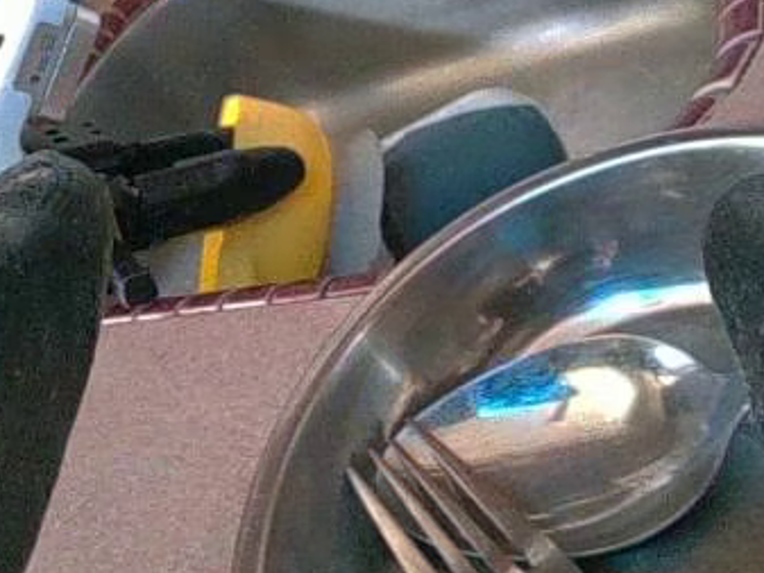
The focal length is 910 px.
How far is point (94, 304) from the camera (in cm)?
9.3
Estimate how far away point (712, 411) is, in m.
0.15
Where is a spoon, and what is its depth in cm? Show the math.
Pixel: (606, 429)
Edges: (529, 356), (695, 501)
Size in pixels = √((695 − 529)² + (501 − 356)²) = 220 px
True size ≈ 3.8 cm
Distance from the camera = focal length × true size ÷ size in pixels = 910 × 3.8 ÷ 220 = 15.7 cm
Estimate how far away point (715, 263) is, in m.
0.10
